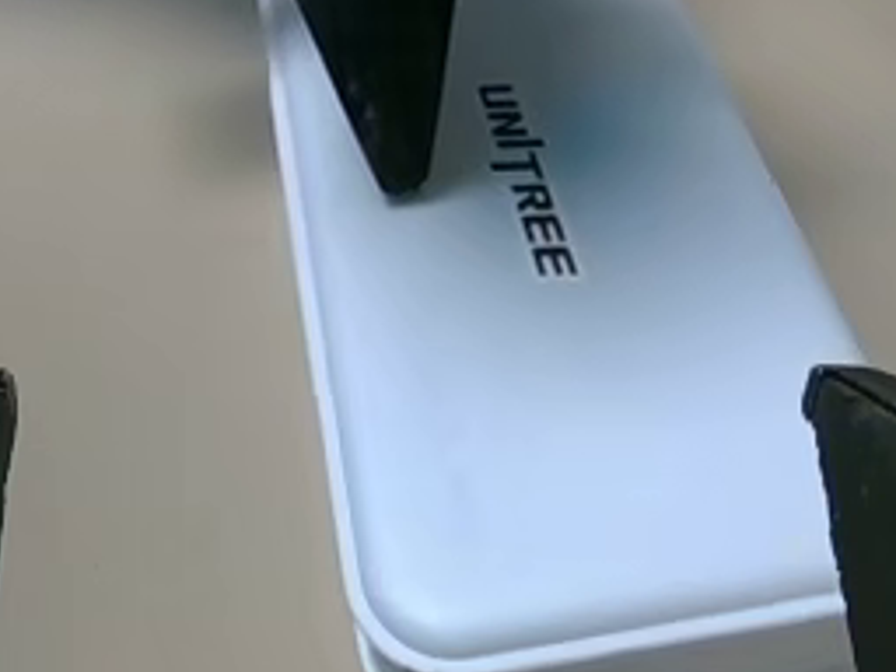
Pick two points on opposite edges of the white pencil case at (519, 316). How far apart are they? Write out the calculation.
Real span ≈ 8.8 cm
Opposite edges: (308, 350), (816, 269)
Apparent span = √((816 - 308)² + (350 - 269)²) = 514 px
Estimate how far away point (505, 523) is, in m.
0.21
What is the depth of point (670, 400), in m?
0.22
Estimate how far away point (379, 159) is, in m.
0.25
